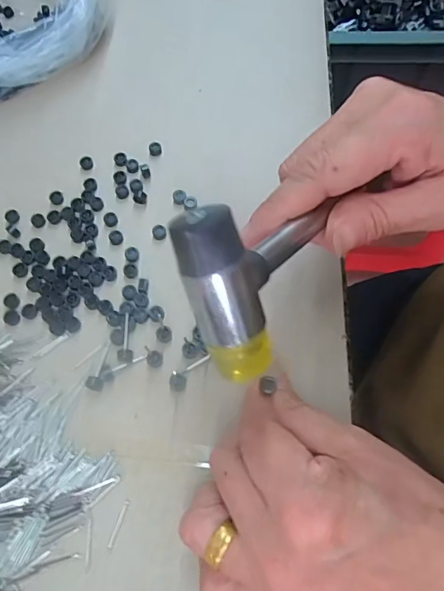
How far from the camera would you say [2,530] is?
23.1 centimetres

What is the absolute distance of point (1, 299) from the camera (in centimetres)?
27.7

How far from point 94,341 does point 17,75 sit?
0.21 metres

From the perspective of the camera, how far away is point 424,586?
0.608 ft

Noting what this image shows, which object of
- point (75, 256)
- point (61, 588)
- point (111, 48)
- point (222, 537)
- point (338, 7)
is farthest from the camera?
point (338, 7)

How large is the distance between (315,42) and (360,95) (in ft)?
0.68

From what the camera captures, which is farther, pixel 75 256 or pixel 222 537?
pixel 75 256

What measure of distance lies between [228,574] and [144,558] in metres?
0.05

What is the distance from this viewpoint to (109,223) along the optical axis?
29.6 cm

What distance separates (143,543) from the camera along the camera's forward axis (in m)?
0.23

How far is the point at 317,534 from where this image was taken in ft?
0.57

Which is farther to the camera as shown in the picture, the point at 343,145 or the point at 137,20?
the point at 137,20

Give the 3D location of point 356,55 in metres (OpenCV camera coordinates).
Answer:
(0.141, -0.255, 0.475)

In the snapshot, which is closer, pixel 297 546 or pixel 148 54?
pixel 297 546

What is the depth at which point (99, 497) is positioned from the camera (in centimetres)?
23.8

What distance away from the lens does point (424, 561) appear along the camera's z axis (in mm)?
184

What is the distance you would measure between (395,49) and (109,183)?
351mm

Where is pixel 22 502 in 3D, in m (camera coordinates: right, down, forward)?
(-0.102, 0.104, 0.236)

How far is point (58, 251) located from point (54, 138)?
0.10m

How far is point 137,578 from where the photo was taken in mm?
227

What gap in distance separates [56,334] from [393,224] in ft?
0.63

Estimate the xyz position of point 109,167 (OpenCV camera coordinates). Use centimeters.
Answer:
(-8.0, -9.1, 31.3)

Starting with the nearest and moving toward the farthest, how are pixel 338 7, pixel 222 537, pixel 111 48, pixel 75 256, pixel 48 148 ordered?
pixel 222 537 < pixel 75 256 < pixel 48 148 < pixel 111 48 < pixel 338 7
